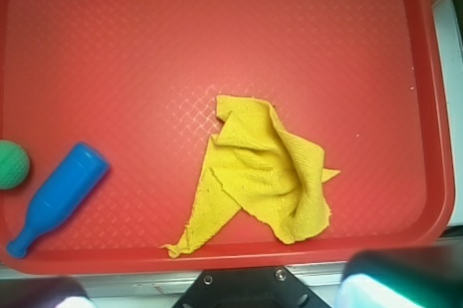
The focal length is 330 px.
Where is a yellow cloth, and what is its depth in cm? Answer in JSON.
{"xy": [268, 173], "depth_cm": 27.1}
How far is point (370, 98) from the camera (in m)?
0.29
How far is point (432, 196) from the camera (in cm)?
28.8
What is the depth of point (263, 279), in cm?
26.9
